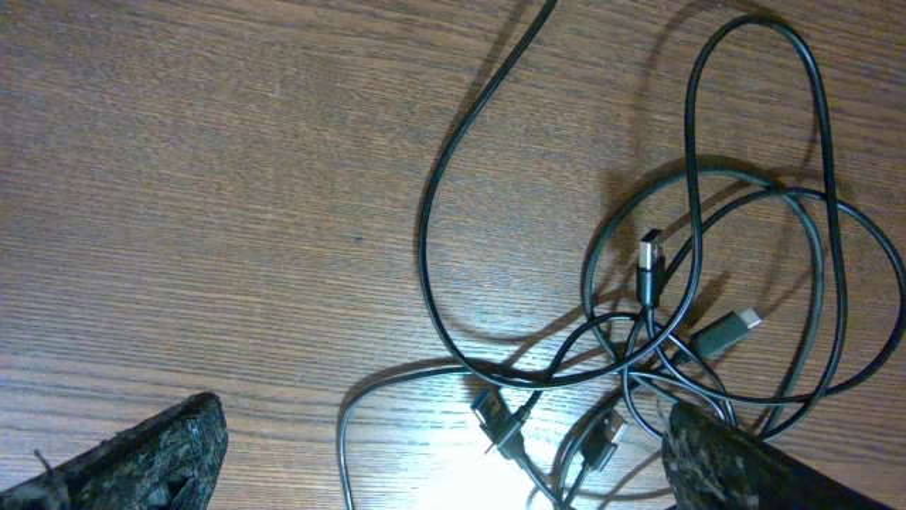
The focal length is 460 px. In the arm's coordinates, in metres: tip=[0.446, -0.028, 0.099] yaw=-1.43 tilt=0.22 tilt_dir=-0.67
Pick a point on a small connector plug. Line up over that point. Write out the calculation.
Small connector plug: pixel (649, 271)
Going straight down, the gripper lands at: (409, 268)
Offset right in the image ~ 0.100 m
Offset up in the image ~ 0.000 m
Image right, in the arm's axes = (cos(yaw), sin(yaw)) = (cos(-1.43), sin(-1.43)) = (0.140, -0.990)
Image up, in the arm's axes = (-sin(yaw), cos(yaw)) = (0.990, 0.140)
Move = offset right * image right + offset up * image up = 0.100 * (0.140, -0.990) + 0.000 * (0.990, 0.140) = (0.014, -0.099) m
New position = tip + move = (0.446, -0.028) + (0.014, -0.099) = (0.460, -0.127) m
Length of the move = sqrt(0.014**2 + (-0.099)**2) = 0.100 m
Lined up to begin with (within 0.02 m)? 0.100 >= 0.02, so no
